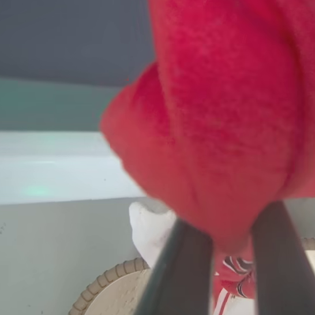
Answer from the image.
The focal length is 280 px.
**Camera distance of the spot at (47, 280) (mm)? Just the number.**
413

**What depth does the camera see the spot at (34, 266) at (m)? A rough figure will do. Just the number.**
0.42

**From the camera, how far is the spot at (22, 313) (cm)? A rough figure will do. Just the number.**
41

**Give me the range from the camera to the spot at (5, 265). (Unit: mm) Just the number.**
426

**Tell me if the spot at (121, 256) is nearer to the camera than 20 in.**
Yep.

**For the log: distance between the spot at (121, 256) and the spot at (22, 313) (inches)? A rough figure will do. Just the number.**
5

